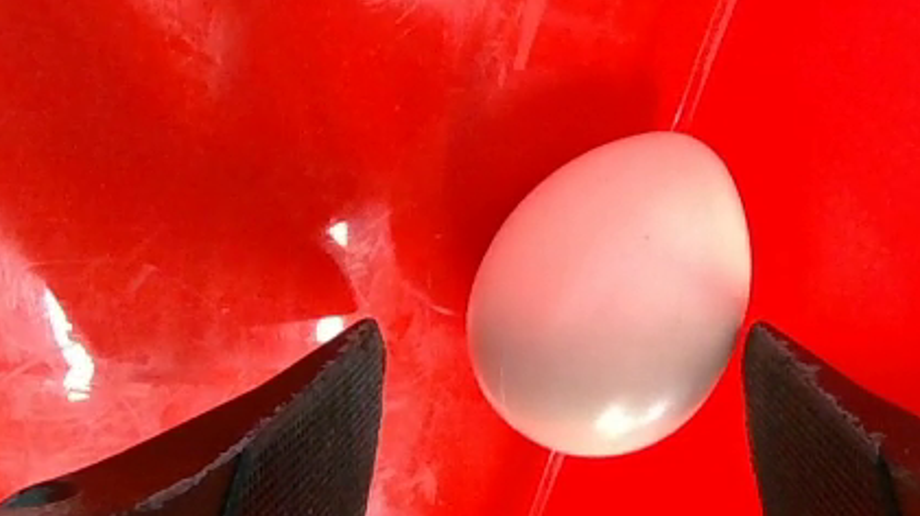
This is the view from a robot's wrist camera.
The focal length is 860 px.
Measured only along the gripper's pointing direction, how far away from the fingertips is the red plastic tray near (230, 38)?
Approximately 2.9 centimeters.
How far does the smooth pale egg-shaped ball near (608, 296) sit from the gripper fingertips?
Approximately 1.9 centimeters.
Do we move right or left to line up with the red plastic tray near (230, 38)?
Left.
